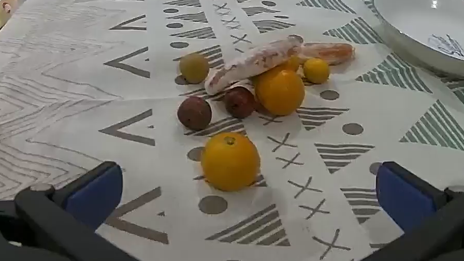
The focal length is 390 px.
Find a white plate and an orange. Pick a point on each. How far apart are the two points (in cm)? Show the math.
White plate: at (437, 28), depth ≈ 48.0 cm
Orange: at (230, 158), depth ≈ 23.5 cm
Offset across the image ≈ 29.0 cm
Depth offset = 48.0 - 23.5 = 24.5 cm
Total distance = √(offset across the image² + depth offset²) = √(29.0² + 24.5²) = 38.0 cm
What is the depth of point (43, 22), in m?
0.418
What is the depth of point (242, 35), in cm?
40.3
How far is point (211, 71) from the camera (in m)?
0.360
